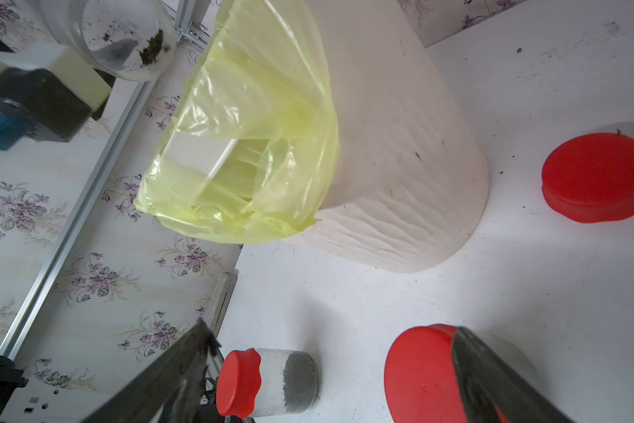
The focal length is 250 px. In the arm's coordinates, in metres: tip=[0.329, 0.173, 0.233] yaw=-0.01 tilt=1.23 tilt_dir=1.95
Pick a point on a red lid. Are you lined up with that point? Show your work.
Red lid: pixel (601, 173)
Going straight down, the gripper lands at: (515, 367)
Offset right in the picture ≈ 0.115 m
Offset up in the picture ≈ 0.123 m
Picture right, in the arm's axes = (cos(yaw), sin(yaw)) = (cos(-0.01), sin(-0.01)) = (1.000, -0.010)
Picture up, in the arm's axes = (-sin(yaw), cos(yaw)) = (0.010, 1.000)
Move = offset right * picture right + offset up * picture up = 0.115 * (1.000, -0.010) + 0.123 * (0.010, 1.000) = (0.116, 0.122) m
Target = tip + move = (0.329, 0.173) + (0.116, 0.122) = (0.445, 0.295) m
Distance to move = sqrt(0.116^2 + 0.122^2) = 0.168 m
Lined up (within 0.02 m)? 0.168 >= 0.02, so no
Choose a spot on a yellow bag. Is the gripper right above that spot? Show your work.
Yellow bag: pixel (256, 95)
Going straight down, the gripper lands at: (515, 367)
Offset right in the picture ≈ 0.003 m
Offset up in the picture ≈ 0.089 m
Picture right, in the arm's axes = (cos(yaw), sin(yaw)) = (cos(-0.01), sin(-0.01)) = (1.000, -0.010)
Picture up, in the arm's axes = (-sin(yaw), cos(yaw)) = (0.010, 1.000)
Move = offset right * picture right + offset up * picture up = 0.003 * (1.000, -0.010) + 0.089 * (0.010, 1.000) = (0.004, 0.089) m
Target = tip + move = (0.329, 0.173) + (0.004, 0.089) = (0.333, 0.262) m
Distance to move = sqrt(0.004^2 + 0.089^2) = 0.089 m
Lined up (within 0.02 m)? 0.089 >= 0.02, so no
